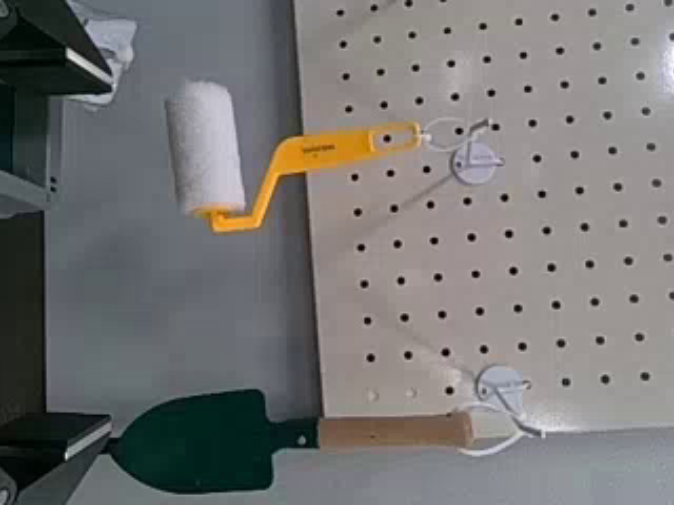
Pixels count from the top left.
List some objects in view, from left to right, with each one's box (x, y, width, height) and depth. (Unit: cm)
1. white cloth: [67, 0, 70, 112]; 23.7 cm
2. yellow paint roller: [166, 82, 257, 152]; 27.4 cm
3. white round hook: [451, 141, 52, 44]; 35.9 cm

